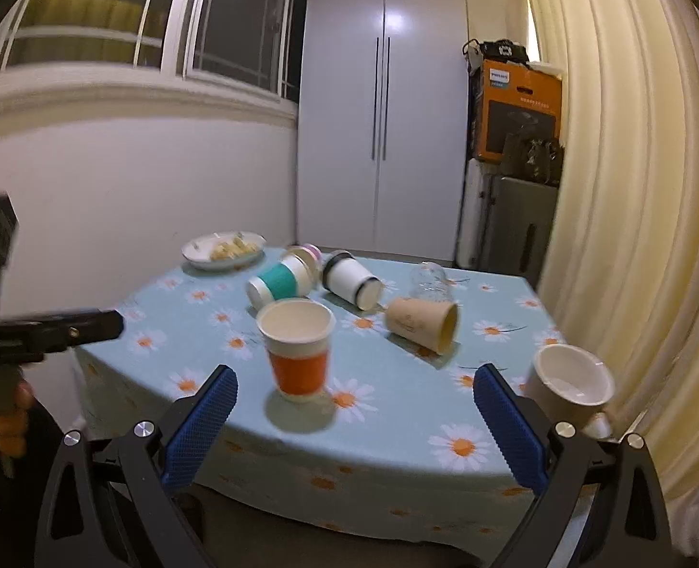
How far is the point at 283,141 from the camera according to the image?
1.561 m

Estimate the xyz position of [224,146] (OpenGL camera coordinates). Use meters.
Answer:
(-0.522, 0.575, -1.061)

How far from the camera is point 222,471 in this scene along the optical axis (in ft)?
1.035

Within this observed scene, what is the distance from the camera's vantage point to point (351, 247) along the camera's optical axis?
1.876m

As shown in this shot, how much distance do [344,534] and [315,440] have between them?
16.72 inches

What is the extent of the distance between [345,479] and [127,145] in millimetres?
935

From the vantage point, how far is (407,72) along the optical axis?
134.9cm

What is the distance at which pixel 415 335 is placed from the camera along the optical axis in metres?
0.366

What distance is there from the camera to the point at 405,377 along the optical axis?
33.3cm

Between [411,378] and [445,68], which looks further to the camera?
[445,68]

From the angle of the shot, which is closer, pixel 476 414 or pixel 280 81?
pixel 476 414

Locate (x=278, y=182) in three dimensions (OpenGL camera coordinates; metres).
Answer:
(-0.410, 0.589, -1.604)

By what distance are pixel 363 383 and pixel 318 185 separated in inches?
63.72

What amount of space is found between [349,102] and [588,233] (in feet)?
4.683

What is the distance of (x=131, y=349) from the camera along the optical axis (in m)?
0.338

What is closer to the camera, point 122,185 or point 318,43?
point 122,185

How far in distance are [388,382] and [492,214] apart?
1.090m

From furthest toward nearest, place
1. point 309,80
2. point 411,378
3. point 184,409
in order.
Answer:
1. point 309,80
2. point 411,378
3. point 184,409

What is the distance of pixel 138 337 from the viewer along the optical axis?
14.34 inches

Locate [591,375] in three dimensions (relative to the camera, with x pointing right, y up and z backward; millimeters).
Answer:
(267, -100, -231)

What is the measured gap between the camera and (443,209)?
163.6cm

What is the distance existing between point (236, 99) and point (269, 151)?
431 mm

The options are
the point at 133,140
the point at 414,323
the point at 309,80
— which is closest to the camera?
the point at 414,323
